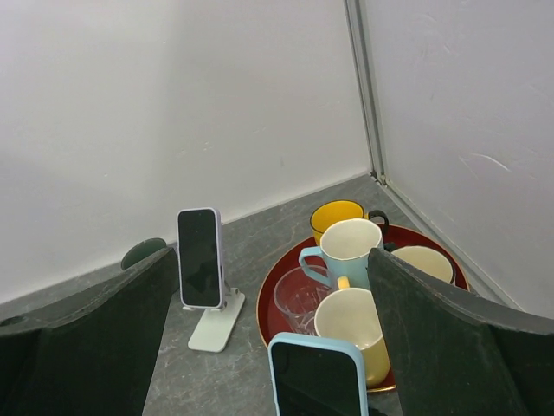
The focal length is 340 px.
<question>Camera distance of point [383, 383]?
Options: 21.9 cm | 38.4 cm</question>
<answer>38.4 cm</answer>
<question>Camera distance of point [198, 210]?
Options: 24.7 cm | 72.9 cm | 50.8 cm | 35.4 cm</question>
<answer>50.8 cm</answer>
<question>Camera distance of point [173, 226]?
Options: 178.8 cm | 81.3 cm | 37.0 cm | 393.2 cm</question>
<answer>81.3 cm</answer>
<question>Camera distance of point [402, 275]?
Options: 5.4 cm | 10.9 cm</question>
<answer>10.9 cm</answer>
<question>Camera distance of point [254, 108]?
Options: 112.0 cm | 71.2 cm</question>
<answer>71.2 cm</answer>
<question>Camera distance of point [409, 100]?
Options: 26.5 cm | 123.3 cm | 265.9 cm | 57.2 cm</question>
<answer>57.2 cm</answer>
